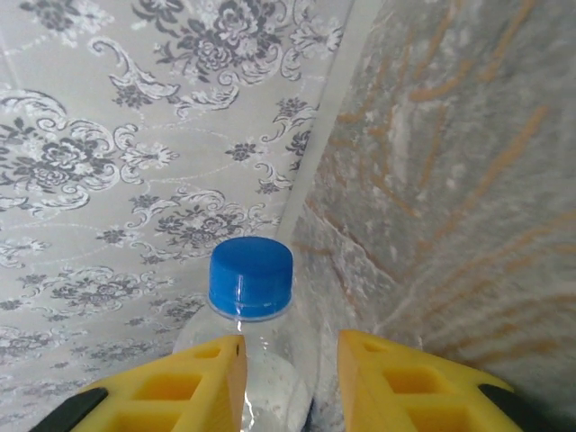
nearer the camera? point 489,297 or the blue-capped bottle located at 250,278
point 489,297
I'd like to know which is nearer the camera: point 87,414 or point 47,400.
point 87,414
How far is point 391,126 from me, looking through this camera, in m?
0.088
What's the distance to point 78,84 from the camera position, in m?
0.122
Say the depth of point 112,118. (in m)
0.136
Determine whether point 324,214 is located at a distance greater than 0.07 m from the camera. Reply YES or NO.
YES
Measure the blue-capped bottle located at 250,278 to point 324,214, straight line. (in m)
0.041
